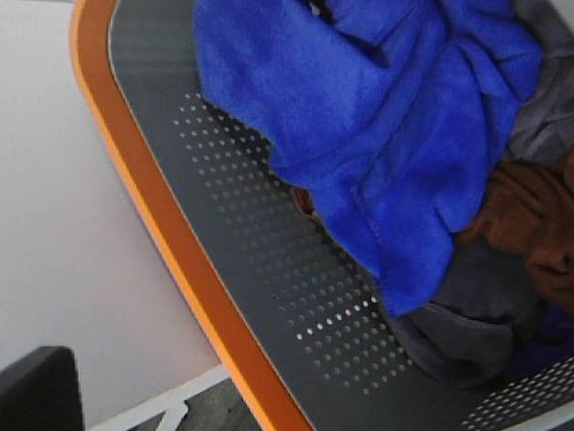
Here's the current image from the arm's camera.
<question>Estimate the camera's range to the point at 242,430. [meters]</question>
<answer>1.75 m</answer>
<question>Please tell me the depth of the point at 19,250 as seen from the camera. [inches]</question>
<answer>20 in</answer>
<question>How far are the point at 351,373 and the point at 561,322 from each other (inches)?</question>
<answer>5 in</answer>
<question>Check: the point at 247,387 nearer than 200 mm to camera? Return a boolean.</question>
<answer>False</answer>
